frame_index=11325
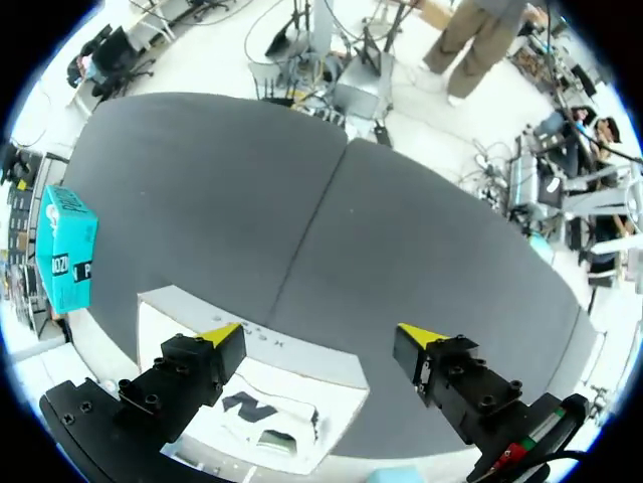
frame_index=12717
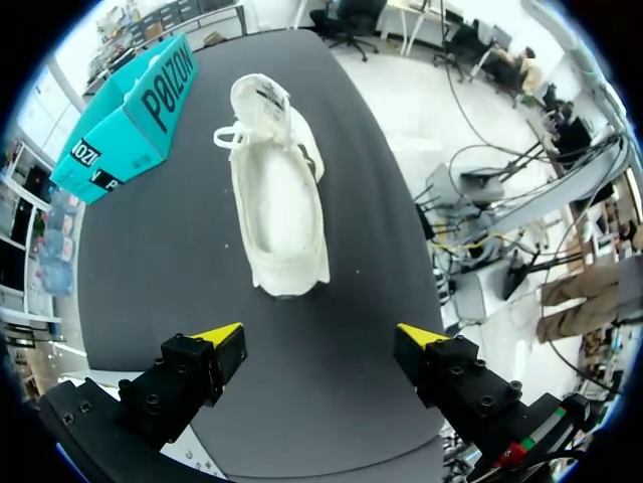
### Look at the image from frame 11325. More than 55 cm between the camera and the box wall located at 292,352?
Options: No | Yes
No

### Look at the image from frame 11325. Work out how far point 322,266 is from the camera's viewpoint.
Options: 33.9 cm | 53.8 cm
33.9 cm

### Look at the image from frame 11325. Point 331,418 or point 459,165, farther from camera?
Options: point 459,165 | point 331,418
point 459,165

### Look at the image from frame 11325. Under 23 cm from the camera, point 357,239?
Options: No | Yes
No

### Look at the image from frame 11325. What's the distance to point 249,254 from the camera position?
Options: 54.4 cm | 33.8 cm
33.8 cm

